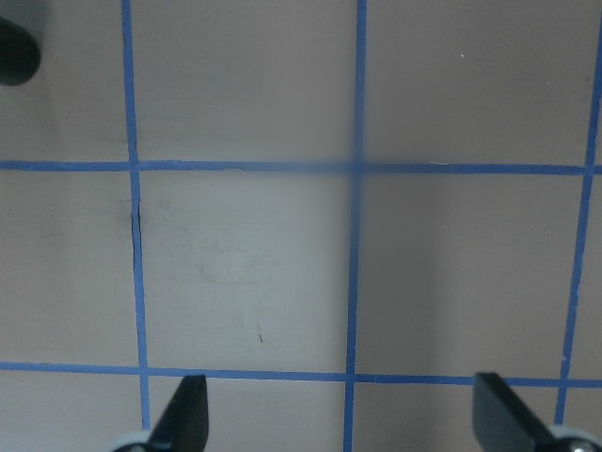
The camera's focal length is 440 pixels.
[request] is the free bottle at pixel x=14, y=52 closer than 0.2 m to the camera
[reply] no
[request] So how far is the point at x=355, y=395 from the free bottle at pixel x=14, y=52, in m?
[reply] about 0.506 m
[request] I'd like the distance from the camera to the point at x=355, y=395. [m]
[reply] about 0.503 m
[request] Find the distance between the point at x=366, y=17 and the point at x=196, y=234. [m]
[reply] about 0.288 m
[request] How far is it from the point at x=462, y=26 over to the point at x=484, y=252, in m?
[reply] about 0.235 m
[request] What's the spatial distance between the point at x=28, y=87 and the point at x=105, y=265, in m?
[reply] about 0.207 m
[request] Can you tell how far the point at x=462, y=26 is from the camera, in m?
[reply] about 0.437 m
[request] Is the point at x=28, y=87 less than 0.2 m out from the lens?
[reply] no
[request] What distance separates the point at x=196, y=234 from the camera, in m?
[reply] about 0.480 m
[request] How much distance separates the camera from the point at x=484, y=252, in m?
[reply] about 0.471 m
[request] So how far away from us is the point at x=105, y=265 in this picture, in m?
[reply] about 0.490 m
